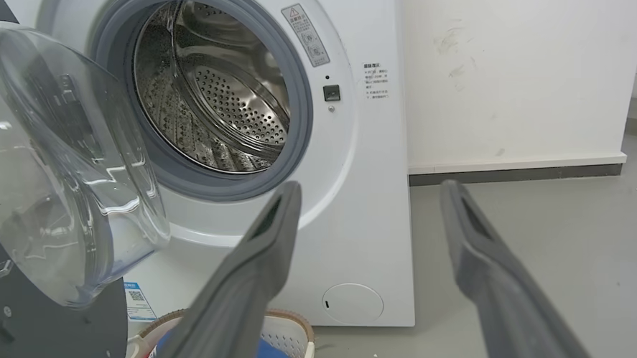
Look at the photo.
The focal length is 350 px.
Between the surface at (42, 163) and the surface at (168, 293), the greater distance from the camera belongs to the surface at (168, 293).
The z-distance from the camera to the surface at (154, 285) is 74.2 cm.
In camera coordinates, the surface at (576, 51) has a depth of 88.1 cm.
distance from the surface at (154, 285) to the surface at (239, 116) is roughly 45.2 cm
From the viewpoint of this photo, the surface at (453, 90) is 100.5 cm away.
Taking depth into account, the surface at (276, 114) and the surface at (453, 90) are 51.6 cm apart.
